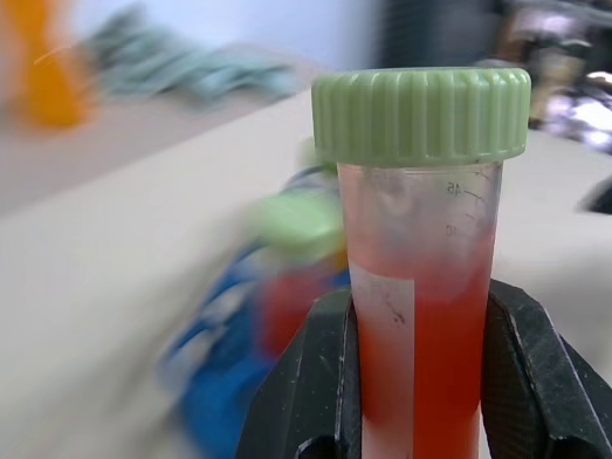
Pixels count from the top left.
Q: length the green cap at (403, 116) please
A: about 3.3 cm
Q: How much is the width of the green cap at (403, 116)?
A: about 1.3 cm
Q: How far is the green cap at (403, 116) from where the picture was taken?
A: about 6.4 cm
